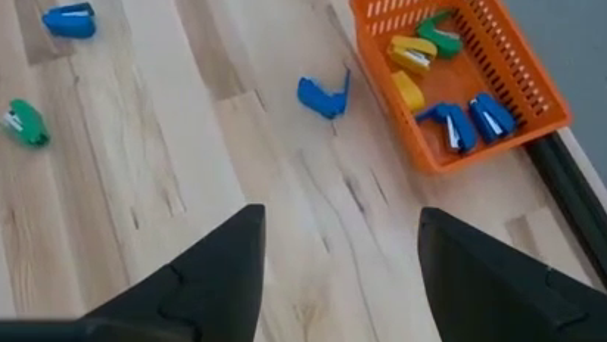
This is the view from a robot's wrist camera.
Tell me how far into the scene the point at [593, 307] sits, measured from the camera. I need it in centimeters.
6.4

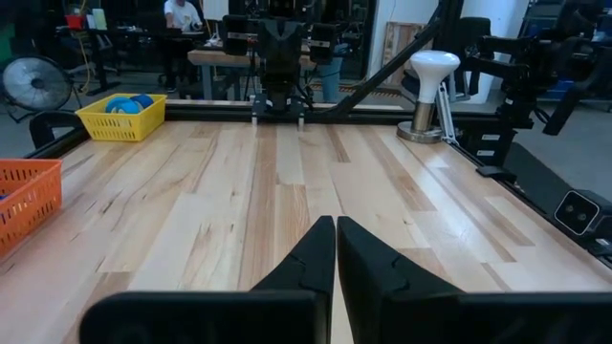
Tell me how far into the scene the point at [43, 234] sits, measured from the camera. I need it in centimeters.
33.7

